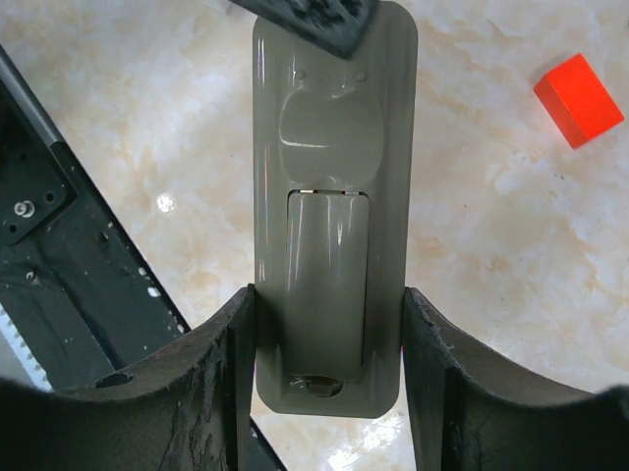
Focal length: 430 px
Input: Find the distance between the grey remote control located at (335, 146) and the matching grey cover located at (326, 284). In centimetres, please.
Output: Around 3.9 centimetres
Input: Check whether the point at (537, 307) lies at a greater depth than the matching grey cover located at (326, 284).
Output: Yes
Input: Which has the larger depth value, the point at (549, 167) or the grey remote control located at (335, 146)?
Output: The point at (549, 167)
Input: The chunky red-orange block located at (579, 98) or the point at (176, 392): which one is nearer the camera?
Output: The point at (176, 392)
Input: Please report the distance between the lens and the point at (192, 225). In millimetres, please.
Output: Around 328 millimetres
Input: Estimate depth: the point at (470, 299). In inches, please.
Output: Around 11.2 inches
